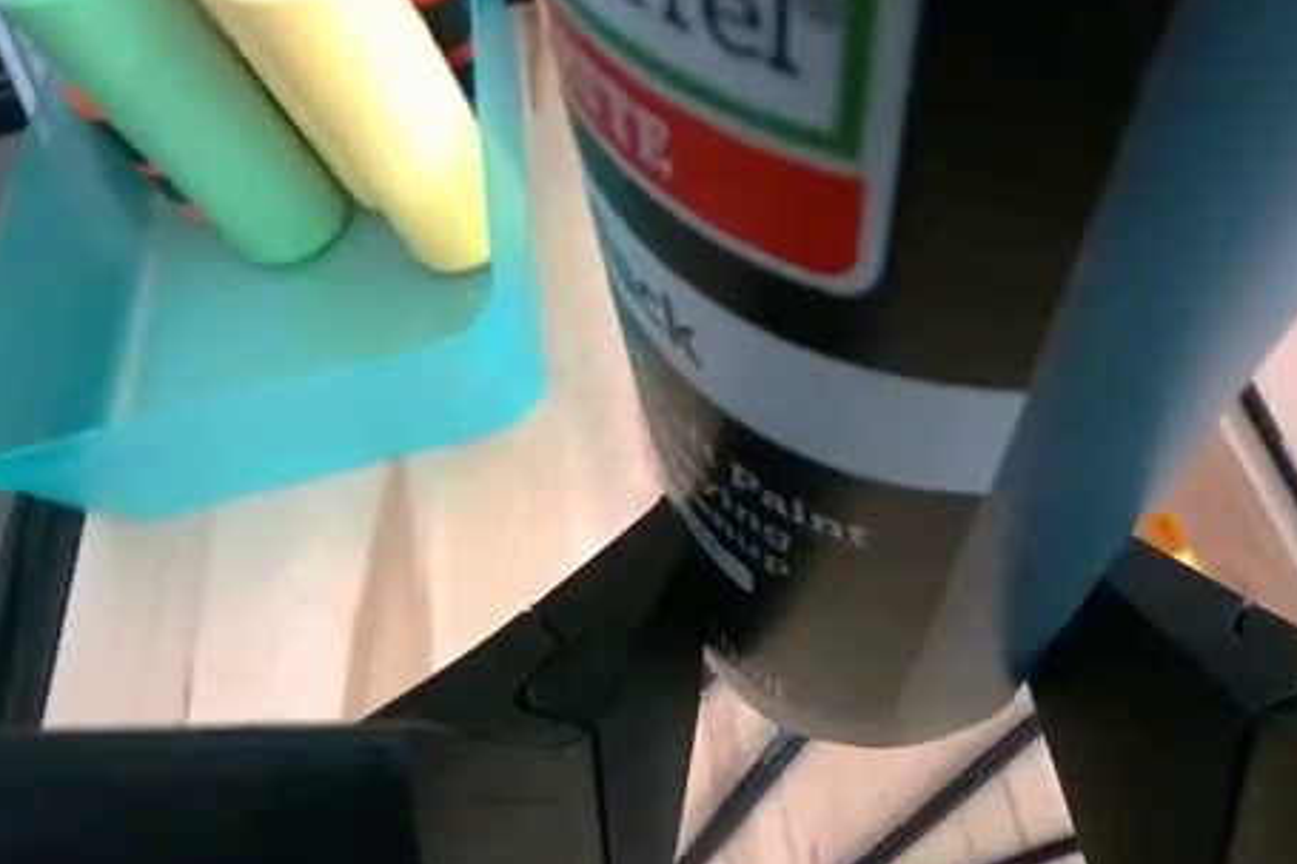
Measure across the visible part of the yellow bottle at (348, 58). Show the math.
Real size ≈ 4.7 cm
Endpoints: (298, 96), (414, 8)
Size in pixels = √((414 - 298)² + (96 - 8)²) = 146 px
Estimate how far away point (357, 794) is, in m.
0.035
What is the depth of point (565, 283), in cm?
37.2
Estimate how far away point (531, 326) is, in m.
0.340
